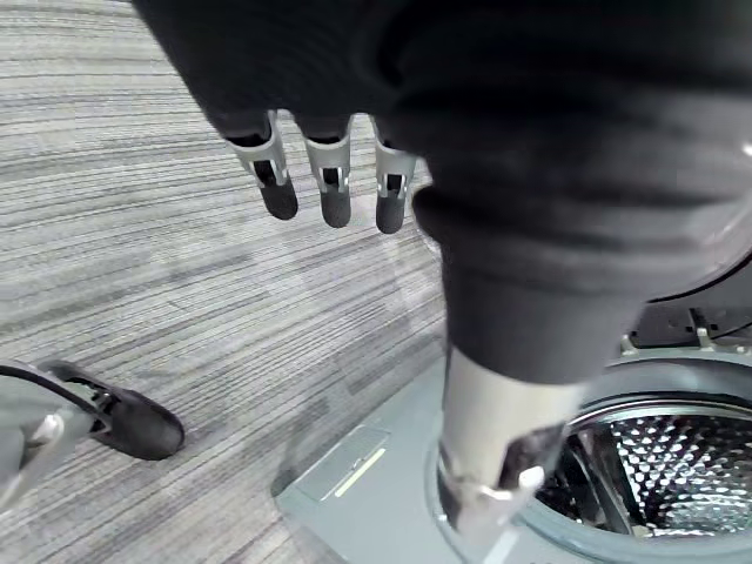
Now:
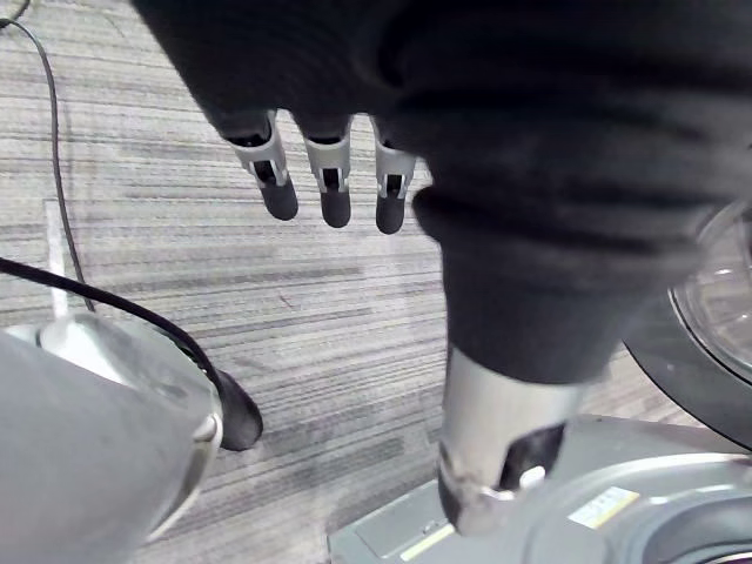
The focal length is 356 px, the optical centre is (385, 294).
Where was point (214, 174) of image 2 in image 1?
[55, 189]
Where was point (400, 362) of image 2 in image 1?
[309, 333]
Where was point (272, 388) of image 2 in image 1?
[184, 391]
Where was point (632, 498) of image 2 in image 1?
hidden
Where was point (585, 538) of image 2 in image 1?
hidden
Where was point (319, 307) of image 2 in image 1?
[214, 302]
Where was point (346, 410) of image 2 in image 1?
[266, 390]
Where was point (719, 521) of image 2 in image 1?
hidden
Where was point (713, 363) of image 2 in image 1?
hidden
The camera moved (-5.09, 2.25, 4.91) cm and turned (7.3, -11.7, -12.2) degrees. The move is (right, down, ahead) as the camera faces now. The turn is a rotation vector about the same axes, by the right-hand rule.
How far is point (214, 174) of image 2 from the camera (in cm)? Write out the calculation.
Match in image 1: (55, 189)
Lens distortion: small
Corrected for the turn = (55, 189) rotated by (-7.3, 11.7, 12.2) degrees = (197, 199)
Disparity in y = 199 − 174 = 25 px
Pixels from centre = 199 − 294 = -95 px
Depth = (focal length × move down − pixels from centre × move ahead) / disparity = (356 × 2.25 − (-95) × 4.91) / 25 = (801 − (-466.45)) / 25 = 1267.45 / 25 = 50.7 cm
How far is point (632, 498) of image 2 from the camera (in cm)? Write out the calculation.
Match in image 1: hidden, so can't triangulate
Depth by eye ≈ 42.2 cm
